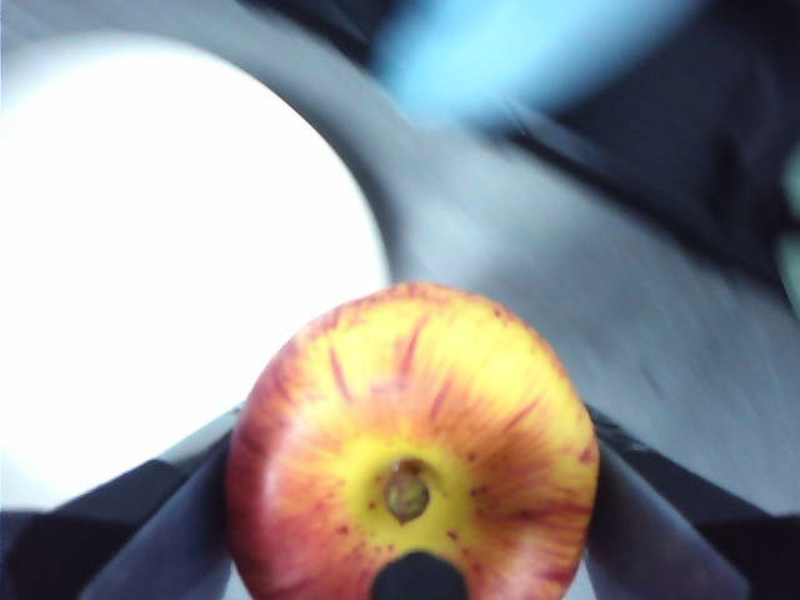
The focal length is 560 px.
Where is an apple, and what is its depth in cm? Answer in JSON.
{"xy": [418, 424], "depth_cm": 8.8}
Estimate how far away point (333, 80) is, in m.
0.254
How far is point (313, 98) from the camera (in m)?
0.254
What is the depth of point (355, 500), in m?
0.089
